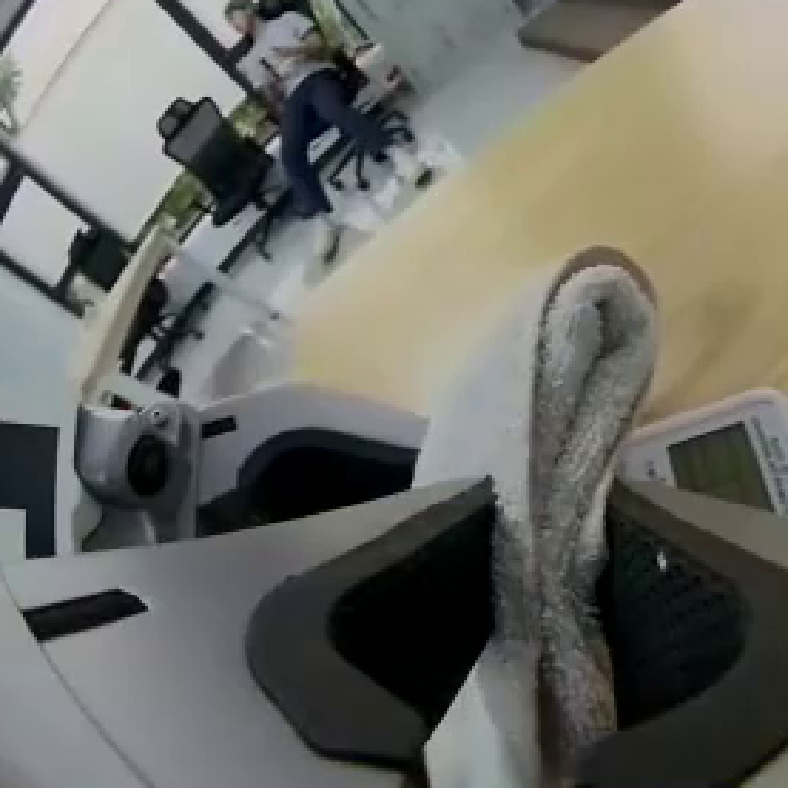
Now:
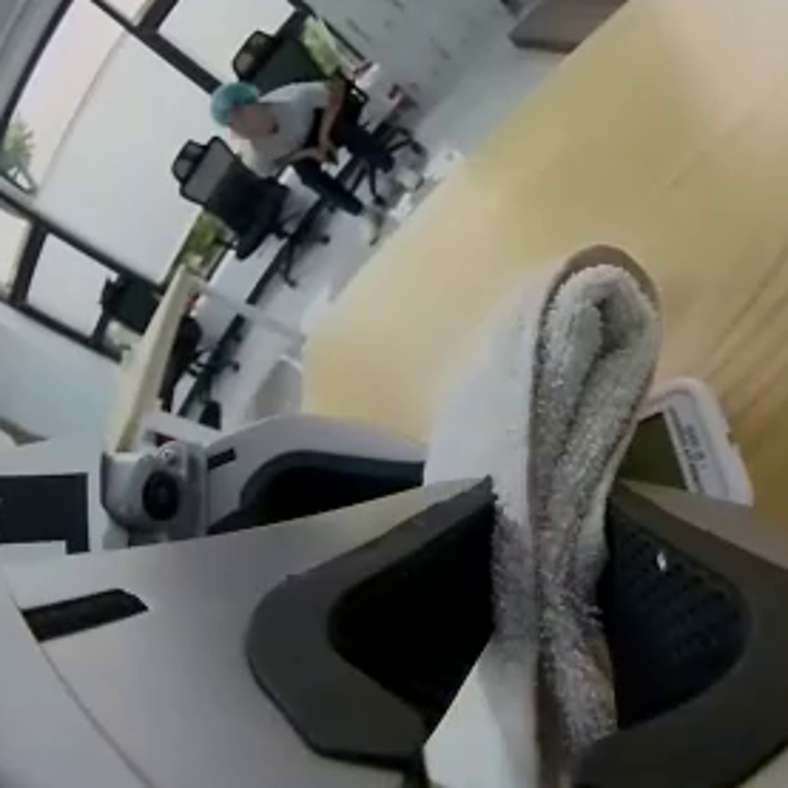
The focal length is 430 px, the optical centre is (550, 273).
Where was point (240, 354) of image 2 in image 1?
[205, 322]
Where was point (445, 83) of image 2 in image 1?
[445, 73]
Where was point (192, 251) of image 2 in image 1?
[167, 212]
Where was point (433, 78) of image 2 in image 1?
[434, 65]
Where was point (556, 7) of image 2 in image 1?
[567, 10]
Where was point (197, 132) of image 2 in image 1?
[188, 90]
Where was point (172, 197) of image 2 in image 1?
[154, 153]
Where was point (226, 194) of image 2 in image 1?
[209, 157]
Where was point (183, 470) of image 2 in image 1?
[174, 436]
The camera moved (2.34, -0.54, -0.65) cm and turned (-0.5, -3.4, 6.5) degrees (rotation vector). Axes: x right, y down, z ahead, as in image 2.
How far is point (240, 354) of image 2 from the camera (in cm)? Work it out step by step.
In image 1: (205, 322)
Lens distortion: too large to triangulate
Depth by eye: about 281.7 cm
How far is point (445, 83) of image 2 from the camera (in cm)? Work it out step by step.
In image 1: (445, 73)
Lens distortion: too large to triangulate
Depth by eye: about 282.7 cm
